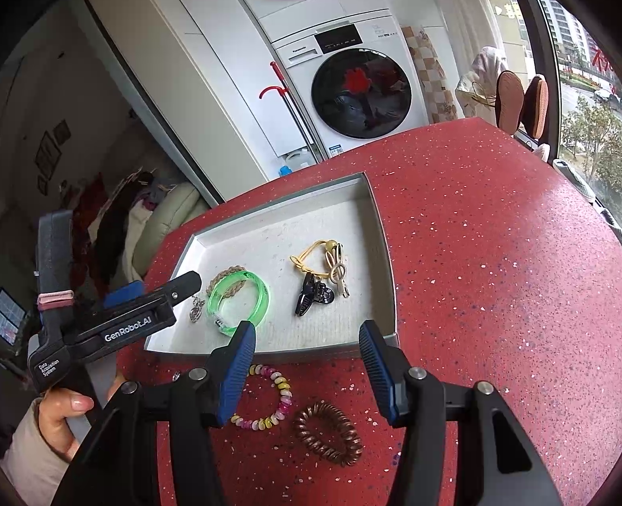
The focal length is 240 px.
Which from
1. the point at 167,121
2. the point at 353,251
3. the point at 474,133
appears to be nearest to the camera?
the point at 353,251

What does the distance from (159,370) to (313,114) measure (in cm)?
121.0

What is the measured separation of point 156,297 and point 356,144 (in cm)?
127.0

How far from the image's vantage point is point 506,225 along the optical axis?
0.191 meters

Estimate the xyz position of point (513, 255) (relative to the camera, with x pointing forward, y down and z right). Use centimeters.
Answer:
(17.0, -0.1, 18.9)

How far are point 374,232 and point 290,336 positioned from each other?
0.456ft

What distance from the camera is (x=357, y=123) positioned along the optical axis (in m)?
1.110

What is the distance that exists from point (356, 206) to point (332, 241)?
72 millimetres

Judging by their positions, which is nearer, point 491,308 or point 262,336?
point 491,308

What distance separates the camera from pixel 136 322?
12.4 centimetres

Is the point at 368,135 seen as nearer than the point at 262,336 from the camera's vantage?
No

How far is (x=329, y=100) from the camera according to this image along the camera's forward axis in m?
1.027

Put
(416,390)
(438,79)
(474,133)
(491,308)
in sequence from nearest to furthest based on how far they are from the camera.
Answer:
(416,390) < (491,308) < (474,133) < (438,79)

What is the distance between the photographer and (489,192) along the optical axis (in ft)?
0.745

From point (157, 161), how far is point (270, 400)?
1496 millimetres

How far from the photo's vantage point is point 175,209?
0.943 m

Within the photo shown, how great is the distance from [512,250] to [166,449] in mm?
415

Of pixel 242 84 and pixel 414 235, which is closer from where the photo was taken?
pixel 414 235

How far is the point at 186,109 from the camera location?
31.49 inches

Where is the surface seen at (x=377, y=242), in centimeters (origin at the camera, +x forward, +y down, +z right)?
(24.6, -1.1, 6.9)

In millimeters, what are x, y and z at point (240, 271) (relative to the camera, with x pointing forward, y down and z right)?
(269, 21, -80)

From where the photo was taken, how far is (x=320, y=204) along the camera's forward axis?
0.322 metres

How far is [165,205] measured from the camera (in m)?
0.948
